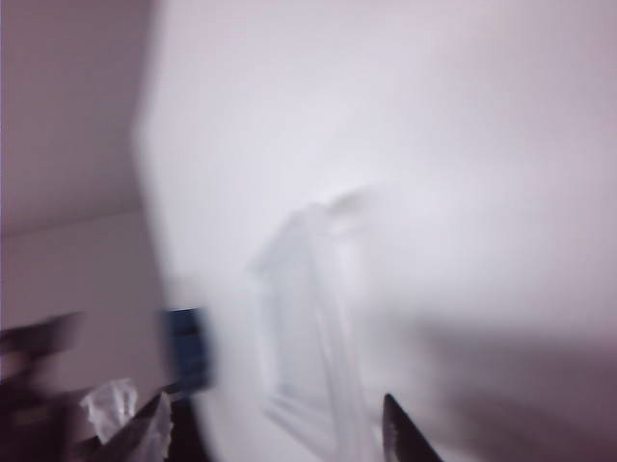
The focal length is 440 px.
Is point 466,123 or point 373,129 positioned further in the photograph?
point 373,129

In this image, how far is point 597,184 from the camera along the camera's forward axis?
0.220 ft

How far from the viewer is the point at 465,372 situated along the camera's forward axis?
0.107 m

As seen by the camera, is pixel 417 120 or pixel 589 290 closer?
pixel 589 290

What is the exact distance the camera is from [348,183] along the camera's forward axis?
0.137 m

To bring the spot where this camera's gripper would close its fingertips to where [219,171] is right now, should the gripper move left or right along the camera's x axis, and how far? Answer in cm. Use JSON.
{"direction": "left", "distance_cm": 5.7}

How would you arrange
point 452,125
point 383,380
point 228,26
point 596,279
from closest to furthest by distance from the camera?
point 596,279
point 452,125
point 383,380
point 228,26

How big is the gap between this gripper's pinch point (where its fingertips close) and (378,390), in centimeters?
6.8

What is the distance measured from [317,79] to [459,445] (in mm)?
115

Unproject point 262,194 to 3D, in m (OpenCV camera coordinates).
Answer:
(-0.026, -0.018, 0.226)

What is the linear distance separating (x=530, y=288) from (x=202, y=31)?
248 mm

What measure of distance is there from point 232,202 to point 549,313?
23.3 centimetres

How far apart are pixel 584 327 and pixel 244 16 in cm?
18.0

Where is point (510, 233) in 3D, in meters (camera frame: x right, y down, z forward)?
(0.037, 0.001, 0.084)

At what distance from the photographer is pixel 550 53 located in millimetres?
70

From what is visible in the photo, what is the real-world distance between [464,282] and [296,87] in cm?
9.5

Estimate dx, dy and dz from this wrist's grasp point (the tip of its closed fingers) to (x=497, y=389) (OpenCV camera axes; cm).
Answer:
(5.0, -0.1, 0.4)

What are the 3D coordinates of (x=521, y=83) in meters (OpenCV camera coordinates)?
(0.035, -0.025, 0.075)

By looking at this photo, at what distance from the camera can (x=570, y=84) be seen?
0.223 feet

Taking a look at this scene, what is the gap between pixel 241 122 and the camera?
0.232 m

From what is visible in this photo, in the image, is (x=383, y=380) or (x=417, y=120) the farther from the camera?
(x=383, y=380)

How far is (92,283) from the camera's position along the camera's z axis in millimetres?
1122

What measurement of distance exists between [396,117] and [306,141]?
0.058 meters

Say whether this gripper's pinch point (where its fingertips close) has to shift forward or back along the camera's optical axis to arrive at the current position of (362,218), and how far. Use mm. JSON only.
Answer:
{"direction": "forward", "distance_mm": 38}

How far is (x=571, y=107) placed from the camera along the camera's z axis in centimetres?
6.8

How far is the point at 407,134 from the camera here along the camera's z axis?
10.5 centimetres

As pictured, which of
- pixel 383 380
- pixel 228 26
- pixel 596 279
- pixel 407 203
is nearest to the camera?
pixel 596 279
